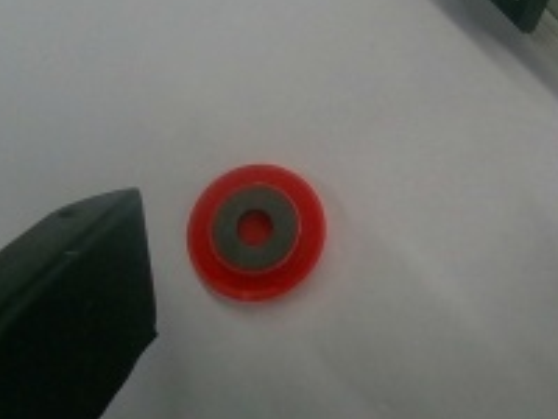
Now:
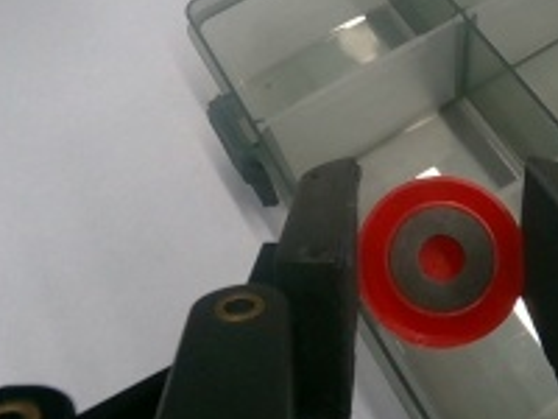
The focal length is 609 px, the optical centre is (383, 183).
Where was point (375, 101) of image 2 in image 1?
out of view
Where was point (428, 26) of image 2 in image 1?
out of view
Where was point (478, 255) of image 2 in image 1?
moved
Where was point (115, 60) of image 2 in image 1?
out of view
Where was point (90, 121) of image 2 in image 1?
out of view
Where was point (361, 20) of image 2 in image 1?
out of view
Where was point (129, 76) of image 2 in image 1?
out of view
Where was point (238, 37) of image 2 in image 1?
out of view
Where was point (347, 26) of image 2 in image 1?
out of view
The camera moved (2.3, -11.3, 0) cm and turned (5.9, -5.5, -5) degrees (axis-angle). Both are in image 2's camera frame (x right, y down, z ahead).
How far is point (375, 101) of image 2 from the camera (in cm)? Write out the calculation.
Match in image 1: out of view, so can't triangulate
Depth by eye ≈ 17.2 cm
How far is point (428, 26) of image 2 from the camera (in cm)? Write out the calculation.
Match in image 1: out of view, so can't triangulate
Depth by eye ≈ 19.2 cm
